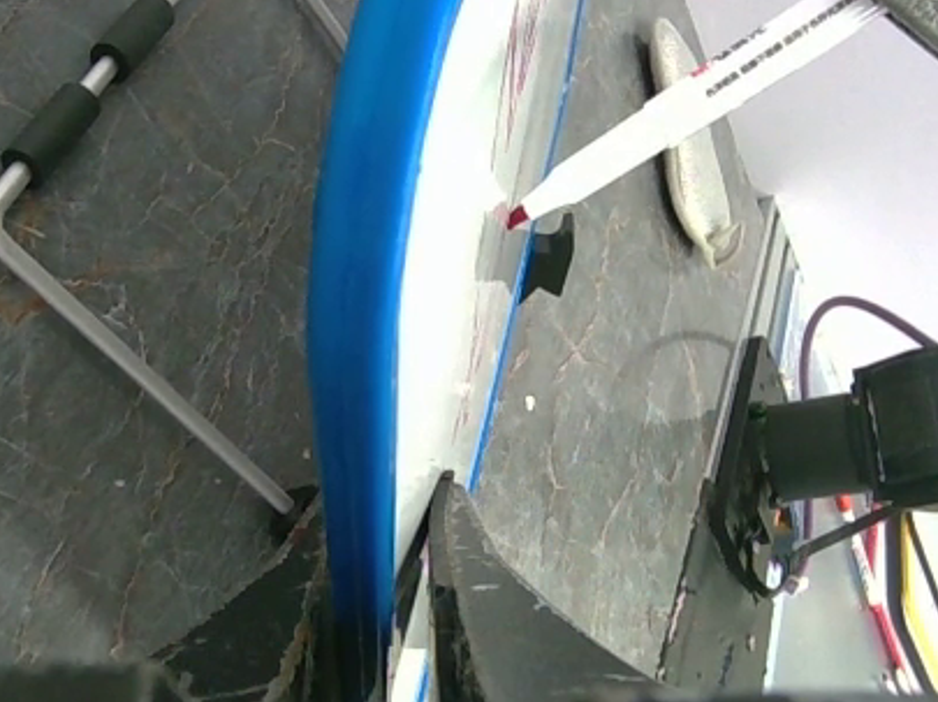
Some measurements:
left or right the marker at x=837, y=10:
right
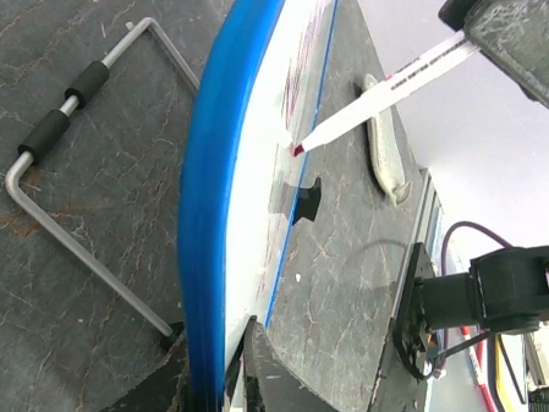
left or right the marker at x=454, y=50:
right
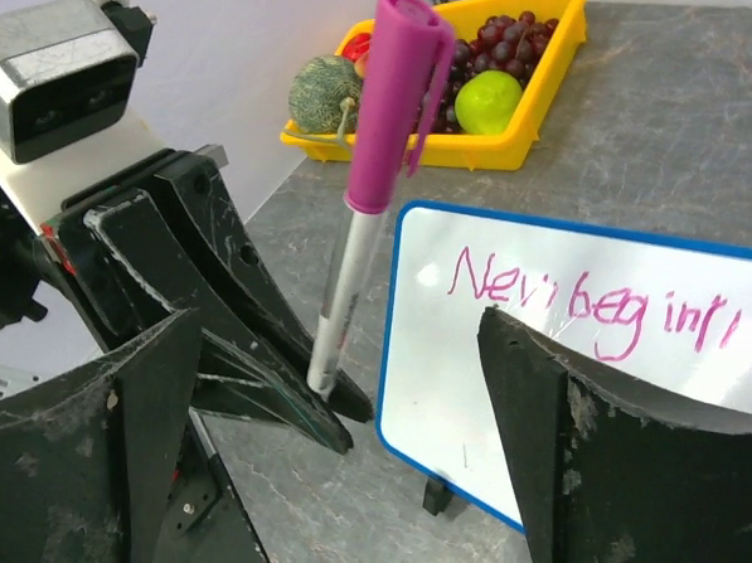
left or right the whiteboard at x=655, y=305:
right
